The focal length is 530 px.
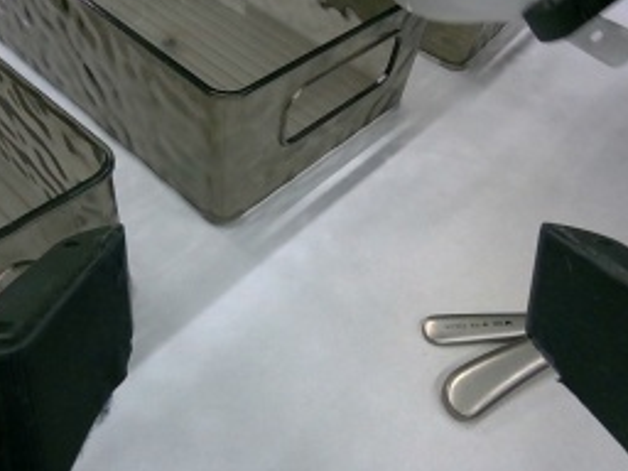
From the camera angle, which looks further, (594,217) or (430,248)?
(594,217)

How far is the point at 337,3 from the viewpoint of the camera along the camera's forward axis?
1.031ft

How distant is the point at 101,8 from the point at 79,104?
0.078 metres

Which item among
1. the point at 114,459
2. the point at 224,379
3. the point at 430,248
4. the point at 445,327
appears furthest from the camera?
the point at 430,248

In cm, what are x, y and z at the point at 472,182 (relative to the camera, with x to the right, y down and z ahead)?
(8.4, -2.8, 28.8)

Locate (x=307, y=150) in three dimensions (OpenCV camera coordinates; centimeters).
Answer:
(-0.3, -4.1, 25.8)

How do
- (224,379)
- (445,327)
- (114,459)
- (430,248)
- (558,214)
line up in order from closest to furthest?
(114,459) → (224,379) → (445,327) → (430,248) → (558,214)

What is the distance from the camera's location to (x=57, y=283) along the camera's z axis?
0.242 ft

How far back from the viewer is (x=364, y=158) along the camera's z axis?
28.8 cm

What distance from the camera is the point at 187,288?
0.224m

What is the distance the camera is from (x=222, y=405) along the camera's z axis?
0.645 feet

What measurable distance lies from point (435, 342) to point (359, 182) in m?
0.092

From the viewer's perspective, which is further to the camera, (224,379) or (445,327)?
(445,327)

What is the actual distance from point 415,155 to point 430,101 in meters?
0.052

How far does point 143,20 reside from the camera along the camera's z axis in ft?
1.092

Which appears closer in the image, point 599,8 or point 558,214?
point 599,8

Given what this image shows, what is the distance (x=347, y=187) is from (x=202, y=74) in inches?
4.45

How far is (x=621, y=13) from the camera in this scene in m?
0.433

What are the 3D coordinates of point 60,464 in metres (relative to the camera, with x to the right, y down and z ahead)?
(-0.034, 0.030, 0.070)

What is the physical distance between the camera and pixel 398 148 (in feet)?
0.972

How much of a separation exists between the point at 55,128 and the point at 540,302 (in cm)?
15.9

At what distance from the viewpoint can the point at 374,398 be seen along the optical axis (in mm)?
207

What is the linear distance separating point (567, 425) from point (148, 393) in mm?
161
